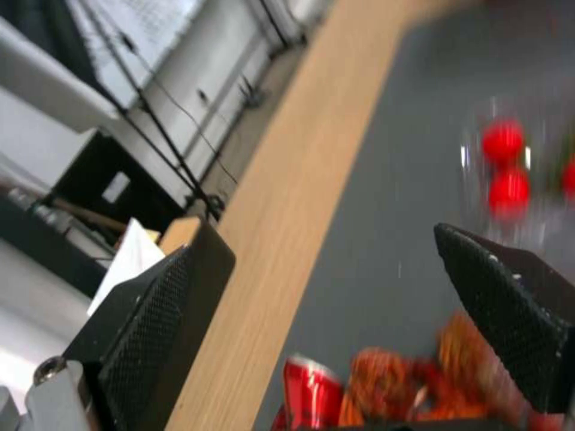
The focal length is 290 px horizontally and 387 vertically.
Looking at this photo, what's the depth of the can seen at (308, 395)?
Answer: 233 mm
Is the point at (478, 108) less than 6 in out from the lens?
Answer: No
